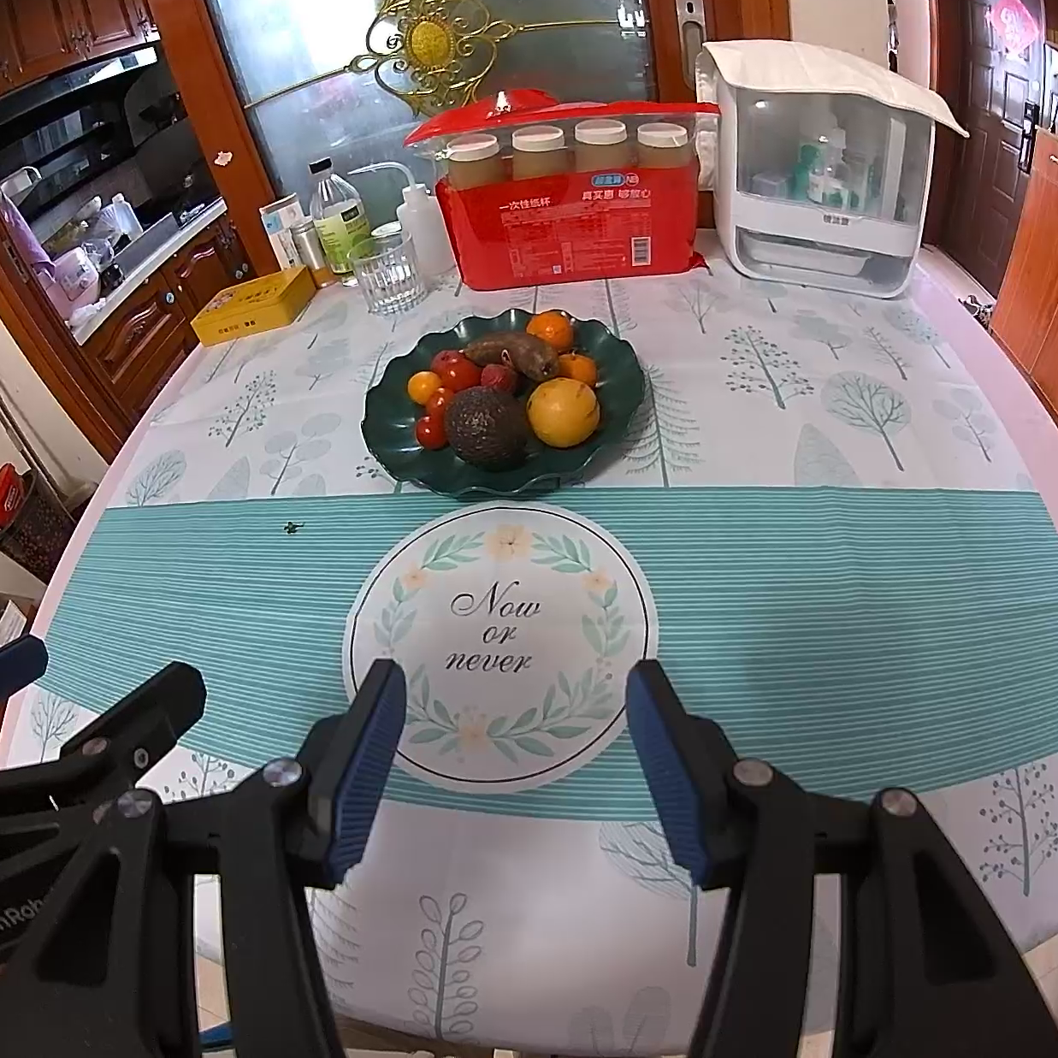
Input: What's the avocado at <487, 422>'s width in inches?
Output: Around 2.4 inches, I'd say.
Input: The dark green wavy plate at <387, 426> or the avocado at <487, 422>: which one is farther away from the camera?
Output: The dark green wavy plate lies farther out.
